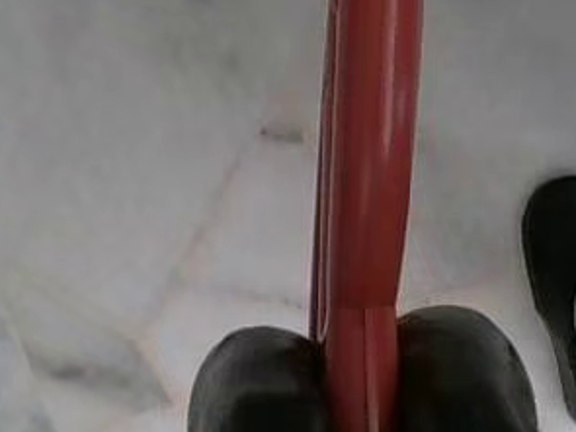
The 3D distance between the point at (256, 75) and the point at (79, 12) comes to 14.7 cm.
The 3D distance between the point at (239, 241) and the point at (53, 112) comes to 17.8 cm.
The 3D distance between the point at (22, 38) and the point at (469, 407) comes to 62.9 cm.
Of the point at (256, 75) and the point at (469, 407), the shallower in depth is the point at (469, 407).
